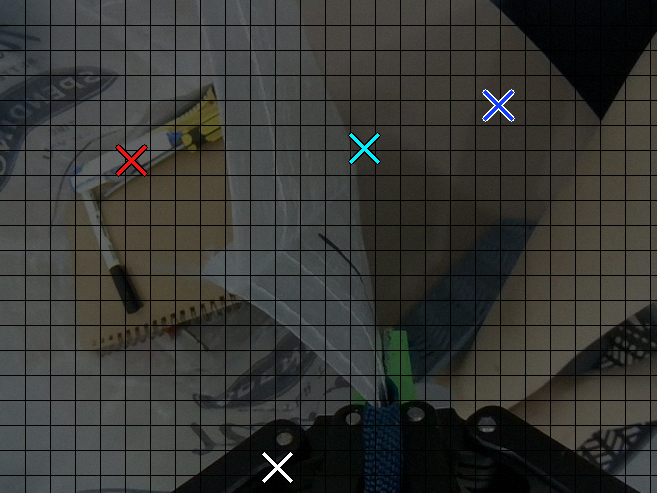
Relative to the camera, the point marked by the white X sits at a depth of 9.0 centimetres.
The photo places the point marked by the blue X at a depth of 35.5 centimetres.
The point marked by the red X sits 22.1 centimetres from the camera.
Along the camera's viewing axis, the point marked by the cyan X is 36.4 centimetres out.
